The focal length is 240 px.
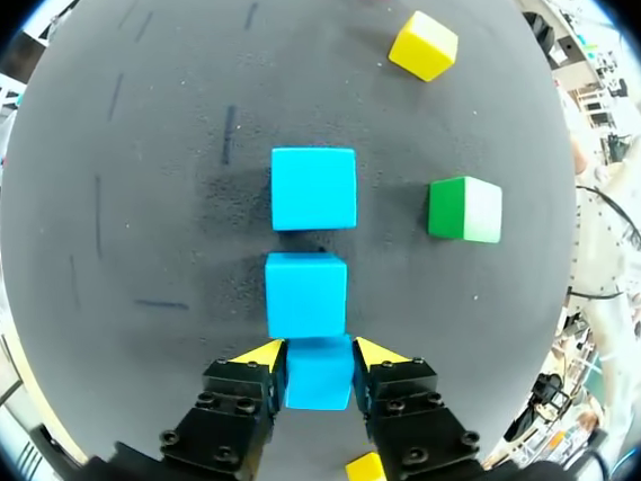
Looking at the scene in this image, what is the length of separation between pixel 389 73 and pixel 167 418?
27.5cm

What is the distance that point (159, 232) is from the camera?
100mm

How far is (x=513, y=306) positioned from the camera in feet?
0.48

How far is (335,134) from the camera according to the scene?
0.11 meters

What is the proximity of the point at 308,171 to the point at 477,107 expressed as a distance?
0.472 ft

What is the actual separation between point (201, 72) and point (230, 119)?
0.04m

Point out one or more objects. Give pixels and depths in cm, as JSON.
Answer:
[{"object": "green cube", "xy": [465, 210], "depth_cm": 9.3}, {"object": "end blue cube", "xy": [319, 373], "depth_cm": 8.6}]

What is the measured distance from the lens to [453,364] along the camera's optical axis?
0.14 metres

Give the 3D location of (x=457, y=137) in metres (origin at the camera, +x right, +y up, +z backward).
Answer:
(0.087, 0.066, -0.122)

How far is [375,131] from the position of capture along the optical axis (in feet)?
0.37

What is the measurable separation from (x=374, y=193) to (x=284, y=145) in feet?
0.17

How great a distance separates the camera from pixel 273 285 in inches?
3.30

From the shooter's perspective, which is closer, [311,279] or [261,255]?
[311,279]

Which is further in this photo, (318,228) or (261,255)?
(261,255)

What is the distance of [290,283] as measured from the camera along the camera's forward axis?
0.09 metres

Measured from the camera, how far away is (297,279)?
8.5cm

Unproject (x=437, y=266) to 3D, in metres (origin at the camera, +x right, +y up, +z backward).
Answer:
(0.069, -0.015, -0.127)
